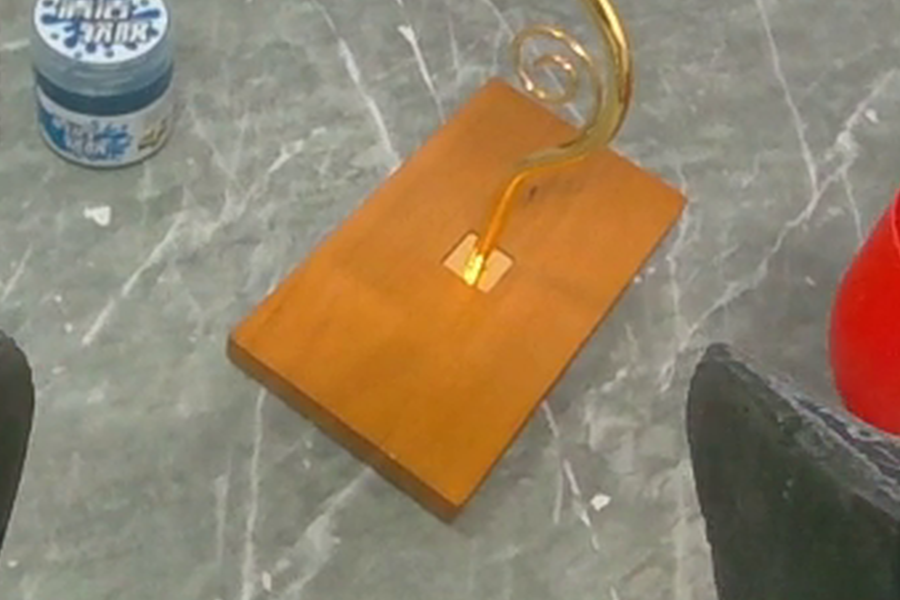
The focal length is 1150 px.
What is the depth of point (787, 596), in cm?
11.0
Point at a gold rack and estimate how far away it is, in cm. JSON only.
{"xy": [426, 354], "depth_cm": 49.1}
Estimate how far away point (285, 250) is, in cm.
53.6
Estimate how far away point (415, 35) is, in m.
0.639
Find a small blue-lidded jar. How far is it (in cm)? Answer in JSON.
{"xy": [96, 17], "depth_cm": 51.1}
